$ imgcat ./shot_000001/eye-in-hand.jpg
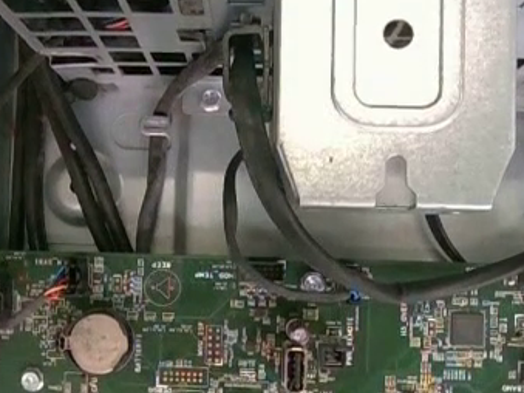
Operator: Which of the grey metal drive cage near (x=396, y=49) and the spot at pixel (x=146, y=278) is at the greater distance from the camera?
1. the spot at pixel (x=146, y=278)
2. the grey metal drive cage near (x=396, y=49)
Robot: 1
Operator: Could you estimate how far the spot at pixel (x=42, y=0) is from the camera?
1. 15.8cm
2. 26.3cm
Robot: 1
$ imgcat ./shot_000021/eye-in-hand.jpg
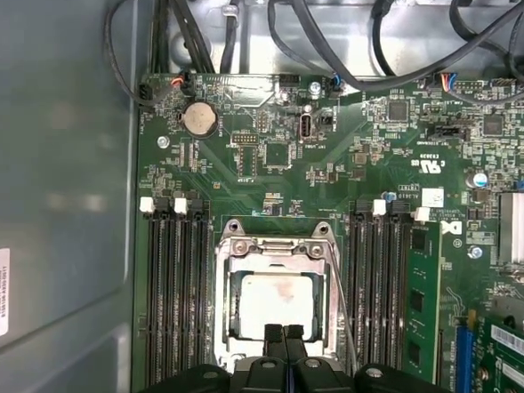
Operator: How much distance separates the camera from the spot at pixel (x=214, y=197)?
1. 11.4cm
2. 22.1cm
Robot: 2
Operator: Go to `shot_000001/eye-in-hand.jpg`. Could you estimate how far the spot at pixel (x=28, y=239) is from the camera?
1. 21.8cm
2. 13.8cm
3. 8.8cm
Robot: 1
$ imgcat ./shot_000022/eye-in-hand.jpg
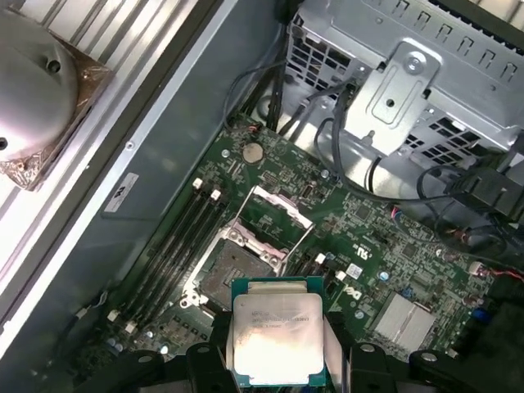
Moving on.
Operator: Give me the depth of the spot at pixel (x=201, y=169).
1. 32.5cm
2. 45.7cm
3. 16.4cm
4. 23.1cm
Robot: 1
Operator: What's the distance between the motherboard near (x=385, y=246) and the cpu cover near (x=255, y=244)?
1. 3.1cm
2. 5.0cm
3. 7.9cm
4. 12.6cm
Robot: 4
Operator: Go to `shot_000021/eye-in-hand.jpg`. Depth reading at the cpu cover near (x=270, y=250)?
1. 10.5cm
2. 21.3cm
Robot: 2
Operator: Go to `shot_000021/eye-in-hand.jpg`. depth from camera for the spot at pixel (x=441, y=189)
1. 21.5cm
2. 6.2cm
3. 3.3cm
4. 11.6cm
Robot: 1
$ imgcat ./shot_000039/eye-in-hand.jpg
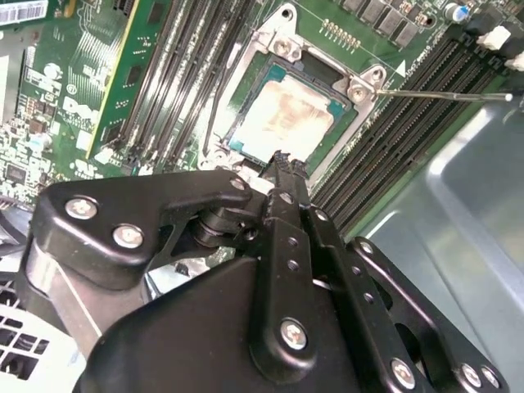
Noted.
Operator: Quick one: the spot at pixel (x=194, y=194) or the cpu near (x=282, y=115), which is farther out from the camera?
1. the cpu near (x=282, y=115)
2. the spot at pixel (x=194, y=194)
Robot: 1
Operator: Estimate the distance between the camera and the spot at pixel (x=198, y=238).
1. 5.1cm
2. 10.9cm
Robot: 2
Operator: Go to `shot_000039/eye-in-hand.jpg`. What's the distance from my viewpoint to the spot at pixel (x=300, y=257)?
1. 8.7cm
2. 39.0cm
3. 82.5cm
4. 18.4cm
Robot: 1
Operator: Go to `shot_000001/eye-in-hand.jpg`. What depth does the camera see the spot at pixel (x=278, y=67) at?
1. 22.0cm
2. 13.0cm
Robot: 2
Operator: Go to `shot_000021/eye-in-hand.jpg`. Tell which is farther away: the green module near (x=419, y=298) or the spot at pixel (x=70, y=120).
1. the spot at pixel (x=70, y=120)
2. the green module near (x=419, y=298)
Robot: 2
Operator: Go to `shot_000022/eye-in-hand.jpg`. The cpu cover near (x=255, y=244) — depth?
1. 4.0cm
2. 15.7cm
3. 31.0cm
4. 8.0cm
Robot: 3
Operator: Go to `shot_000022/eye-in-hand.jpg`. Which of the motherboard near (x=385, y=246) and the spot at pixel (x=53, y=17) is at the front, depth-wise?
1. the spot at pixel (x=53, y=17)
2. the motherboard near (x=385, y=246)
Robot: 2
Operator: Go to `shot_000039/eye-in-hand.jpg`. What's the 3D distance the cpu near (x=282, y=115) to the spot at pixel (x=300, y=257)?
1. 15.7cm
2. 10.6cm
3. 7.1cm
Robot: 2
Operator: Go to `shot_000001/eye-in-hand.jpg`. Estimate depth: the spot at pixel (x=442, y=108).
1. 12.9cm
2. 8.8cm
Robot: 1
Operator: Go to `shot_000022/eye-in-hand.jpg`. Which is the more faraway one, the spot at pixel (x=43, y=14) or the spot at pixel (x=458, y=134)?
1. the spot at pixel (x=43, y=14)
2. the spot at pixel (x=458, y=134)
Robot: 1
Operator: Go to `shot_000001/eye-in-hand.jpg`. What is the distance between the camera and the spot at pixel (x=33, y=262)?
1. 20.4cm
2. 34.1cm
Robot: 1
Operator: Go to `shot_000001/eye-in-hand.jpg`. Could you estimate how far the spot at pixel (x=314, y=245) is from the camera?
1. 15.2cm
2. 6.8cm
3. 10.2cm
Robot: 1
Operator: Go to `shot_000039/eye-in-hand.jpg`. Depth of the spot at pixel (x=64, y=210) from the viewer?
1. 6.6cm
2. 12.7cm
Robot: 1
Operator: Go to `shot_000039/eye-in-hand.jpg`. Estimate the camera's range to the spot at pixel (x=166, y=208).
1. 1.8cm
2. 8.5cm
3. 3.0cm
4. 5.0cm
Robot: 2
